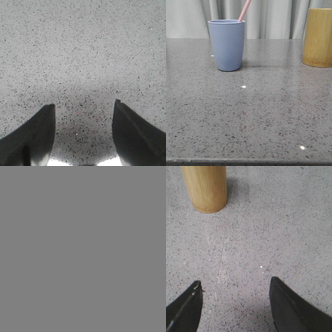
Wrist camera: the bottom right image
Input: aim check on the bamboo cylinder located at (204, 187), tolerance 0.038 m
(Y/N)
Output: N
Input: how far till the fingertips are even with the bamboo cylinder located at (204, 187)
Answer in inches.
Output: 8.5 in
